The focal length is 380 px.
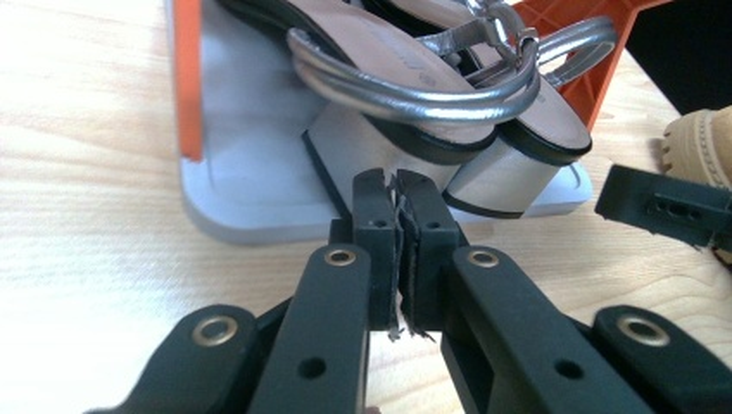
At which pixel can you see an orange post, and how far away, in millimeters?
[187,78], 124 millimeters

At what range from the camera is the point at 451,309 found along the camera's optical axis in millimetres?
80

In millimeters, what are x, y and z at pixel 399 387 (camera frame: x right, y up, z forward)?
(12, -66, 137)

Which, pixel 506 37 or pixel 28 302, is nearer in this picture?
pixel 28 302

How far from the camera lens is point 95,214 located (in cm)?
12.5

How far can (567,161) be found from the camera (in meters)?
0.151

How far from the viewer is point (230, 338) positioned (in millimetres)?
56

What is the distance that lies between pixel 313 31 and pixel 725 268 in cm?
34.8

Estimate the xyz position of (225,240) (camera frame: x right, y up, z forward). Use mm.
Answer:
(-52, -12, 138)

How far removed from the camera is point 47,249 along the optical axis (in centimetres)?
11.5

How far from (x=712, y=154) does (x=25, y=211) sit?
41.4 centimetres

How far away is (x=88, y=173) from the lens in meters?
0.131

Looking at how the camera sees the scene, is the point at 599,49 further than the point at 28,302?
Yes

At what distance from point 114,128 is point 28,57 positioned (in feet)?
0.142

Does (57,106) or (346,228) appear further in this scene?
(57,106)

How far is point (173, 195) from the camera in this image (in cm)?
13.9

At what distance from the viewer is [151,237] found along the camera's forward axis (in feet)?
0.422

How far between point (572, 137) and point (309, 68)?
114 mm
